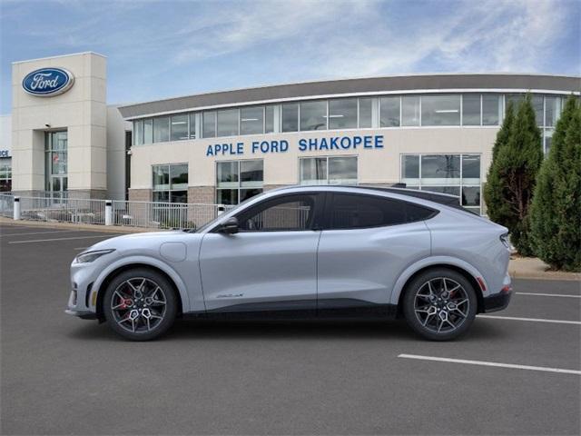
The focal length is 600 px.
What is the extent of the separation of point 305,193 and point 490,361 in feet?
8.09

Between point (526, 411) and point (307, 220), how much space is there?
9.55 ft

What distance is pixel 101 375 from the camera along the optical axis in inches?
195

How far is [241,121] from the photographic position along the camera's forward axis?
1133 inches

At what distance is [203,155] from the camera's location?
97.3 ft

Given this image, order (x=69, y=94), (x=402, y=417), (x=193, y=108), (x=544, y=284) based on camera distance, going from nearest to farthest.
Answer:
(x=402, y=417) < (x=544, y=284) < (x=193, y=108) < (x=69, y=94)

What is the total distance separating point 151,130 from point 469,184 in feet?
55.9

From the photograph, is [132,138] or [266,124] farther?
[132,138]

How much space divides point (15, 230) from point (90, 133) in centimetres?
1282

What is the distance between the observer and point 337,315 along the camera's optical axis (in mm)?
6125

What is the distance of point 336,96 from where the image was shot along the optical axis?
26344mm

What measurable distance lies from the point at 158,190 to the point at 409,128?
13888mm

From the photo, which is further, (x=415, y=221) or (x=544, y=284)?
(x=544, y=284)

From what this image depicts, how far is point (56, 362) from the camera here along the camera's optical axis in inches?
211

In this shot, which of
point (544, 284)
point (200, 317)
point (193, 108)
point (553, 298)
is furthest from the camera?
point (193, 108)

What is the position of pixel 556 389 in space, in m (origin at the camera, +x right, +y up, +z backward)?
(2.04, -1.31, -4.60)

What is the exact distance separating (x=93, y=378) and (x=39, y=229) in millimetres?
20621

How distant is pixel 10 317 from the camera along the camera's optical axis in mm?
7406

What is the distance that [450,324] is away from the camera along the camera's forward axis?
6125mm

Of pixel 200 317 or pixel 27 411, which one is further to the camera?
pixel 200 317

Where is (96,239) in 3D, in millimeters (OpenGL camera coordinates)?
(-6388, -703, -19812)

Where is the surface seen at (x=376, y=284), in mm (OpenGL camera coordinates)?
(867, -675, -6078)

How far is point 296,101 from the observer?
89.6 ft
